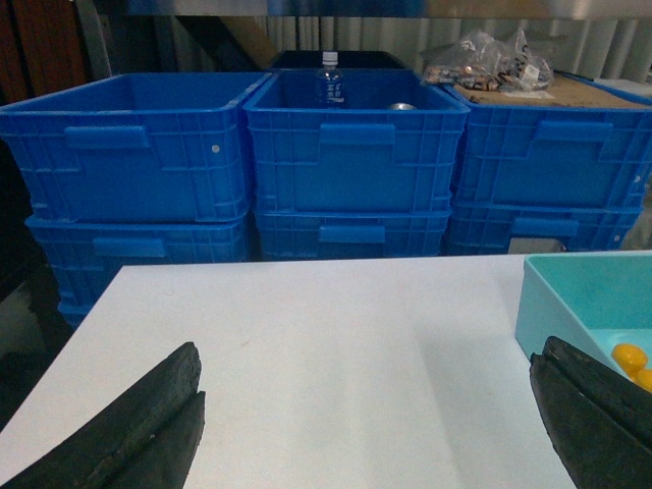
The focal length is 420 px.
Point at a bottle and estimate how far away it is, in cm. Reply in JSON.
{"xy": [329, 84], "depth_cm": 85.0}
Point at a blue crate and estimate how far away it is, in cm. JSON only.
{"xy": [363, 157], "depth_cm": 59.5}
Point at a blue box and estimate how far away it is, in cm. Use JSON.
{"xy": [553, 157], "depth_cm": 63.7}
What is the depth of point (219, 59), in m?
1.31
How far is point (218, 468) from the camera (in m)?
0.34
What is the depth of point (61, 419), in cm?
37.8
